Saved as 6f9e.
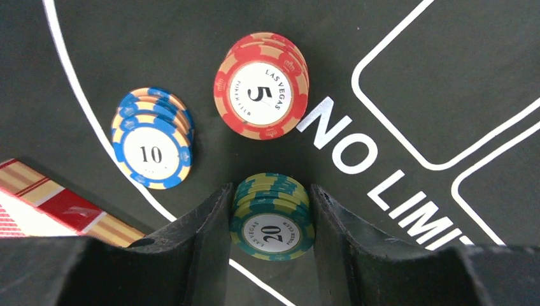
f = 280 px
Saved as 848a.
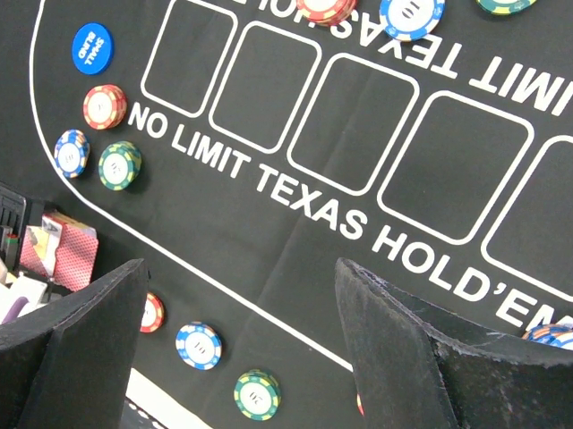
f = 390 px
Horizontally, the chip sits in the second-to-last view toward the left.
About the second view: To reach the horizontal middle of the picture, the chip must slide left.
